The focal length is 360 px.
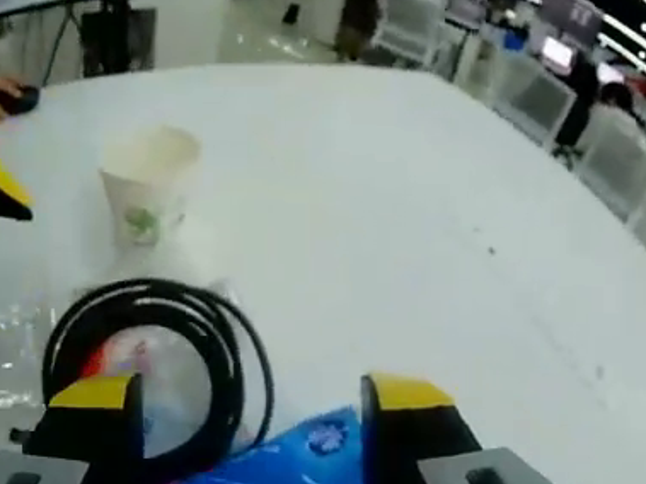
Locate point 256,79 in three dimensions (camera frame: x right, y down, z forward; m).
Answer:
(-0.102, -0.270, 0.550)

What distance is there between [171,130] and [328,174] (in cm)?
19.5

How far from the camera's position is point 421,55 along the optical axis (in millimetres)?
2439

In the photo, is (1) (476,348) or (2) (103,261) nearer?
(2) (103,261)

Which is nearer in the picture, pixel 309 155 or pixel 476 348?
pixel 476 348

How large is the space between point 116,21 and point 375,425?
85.7 centimetres

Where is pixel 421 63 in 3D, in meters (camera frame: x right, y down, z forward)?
(0.817, -1.330, 2.477)

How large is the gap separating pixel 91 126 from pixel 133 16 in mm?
1582

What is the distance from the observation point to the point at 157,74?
0.486 meters

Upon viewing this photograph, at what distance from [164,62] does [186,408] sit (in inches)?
78.31

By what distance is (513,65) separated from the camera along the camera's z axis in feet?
5.813

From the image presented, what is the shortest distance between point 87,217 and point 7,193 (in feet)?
0.568

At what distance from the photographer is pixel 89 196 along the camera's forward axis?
265mm

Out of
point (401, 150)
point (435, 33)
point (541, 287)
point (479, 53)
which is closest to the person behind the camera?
point (541, 287)

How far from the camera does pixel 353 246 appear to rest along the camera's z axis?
1.041 feet

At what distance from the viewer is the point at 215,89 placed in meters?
0.484

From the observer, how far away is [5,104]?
0.301m

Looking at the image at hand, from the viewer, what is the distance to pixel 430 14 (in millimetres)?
2217

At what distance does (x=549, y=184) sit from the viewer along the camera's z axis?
0.614 metres

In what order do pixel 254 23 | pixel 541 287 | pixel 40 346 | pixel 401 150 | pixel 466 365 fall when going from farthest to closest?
pixel 254 23
pixel 401 150
pixel 541 287
pixel 466 365
pixel 40 346

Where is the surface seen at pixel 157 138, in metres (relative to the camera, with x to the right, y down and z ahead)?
(-0.113, -0.072, 0.224)

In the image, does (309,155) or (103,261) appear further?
(309,155)

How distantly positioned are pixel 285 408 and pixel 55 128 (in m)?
0.388
